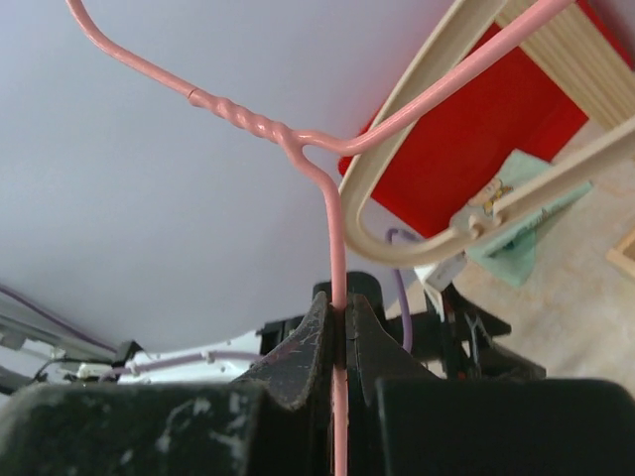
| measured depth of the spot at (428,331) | 44.3 centimetres |
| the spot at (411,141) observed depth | 72.9 centimetres |
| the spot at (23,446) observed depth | 3.3 centimetres |
